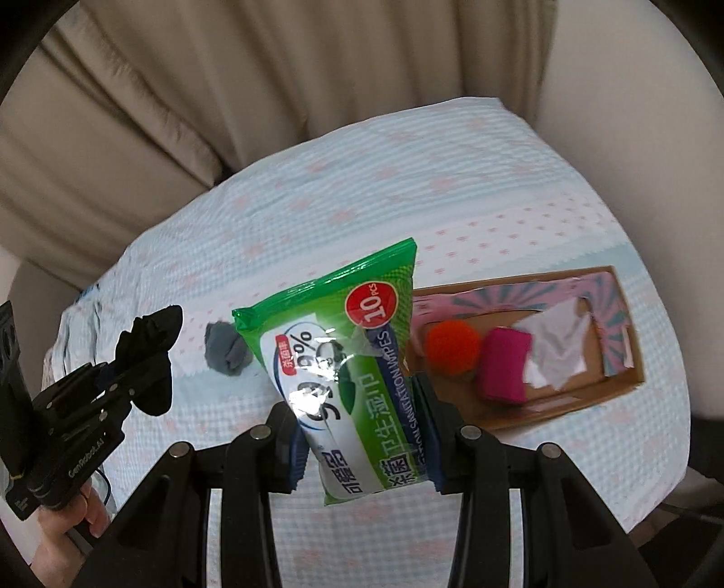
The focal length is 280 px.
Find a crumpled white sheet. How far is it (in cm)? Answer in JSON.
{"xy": [554, 351], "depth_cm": 32.4}
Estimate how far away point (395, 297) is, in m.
0.087
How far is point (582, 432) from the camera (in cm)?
27.5
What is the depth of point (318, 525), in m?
0.323
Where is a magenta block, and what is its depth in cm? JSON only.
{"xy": [503, 365], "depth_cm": 31.3}
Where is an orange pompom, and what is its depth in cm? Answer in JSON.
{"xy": [453, 347], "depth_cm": 33.7}
